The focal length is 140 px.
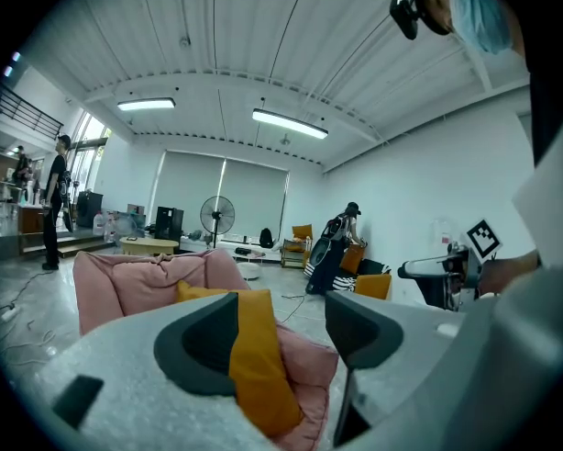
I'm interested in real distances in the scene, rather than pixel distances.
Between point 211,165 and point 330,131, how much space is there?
2.973 meters

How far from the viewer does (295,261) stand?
340.6 centimetres

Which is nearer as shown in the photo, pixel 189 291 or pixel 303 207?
pixel 189 291

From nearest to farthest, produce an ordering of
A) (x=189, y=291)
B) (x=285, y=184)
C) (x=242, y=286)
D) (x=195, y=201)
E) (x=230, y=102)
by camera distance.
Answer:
(x=189, y=291)
(x=242, y=286)
(x=230, y=102)
(x=195, y=201)
(x=285, y=184)

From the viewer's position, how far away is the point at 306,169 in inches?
149.81

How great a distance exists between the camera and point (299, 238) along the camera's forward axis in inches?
139.60

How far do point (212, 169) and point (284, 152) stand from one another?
197.1cm

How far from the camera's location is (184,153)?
119.04 inches

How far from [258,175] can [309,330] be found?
355.0 centimetres

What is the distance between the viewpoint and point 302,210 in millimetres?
3864

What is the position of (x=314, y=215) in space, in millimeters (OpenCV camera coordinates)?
(942, -293, 3931)

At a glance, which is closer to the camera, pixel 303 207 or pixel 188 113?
pixel 188 113

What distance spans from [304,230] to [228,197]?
217.5 centimetres

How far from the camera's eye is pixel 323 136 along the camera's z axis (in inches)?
77.55

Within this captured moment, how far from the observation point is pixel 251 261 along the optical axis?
3.422 m

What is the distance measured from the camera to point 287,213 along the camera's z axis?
3.777 m

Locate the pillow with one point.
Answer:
[258, 361]

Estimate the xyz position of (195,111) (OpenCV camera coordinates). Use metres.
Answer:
(-1.652, -2.181, 1.945)
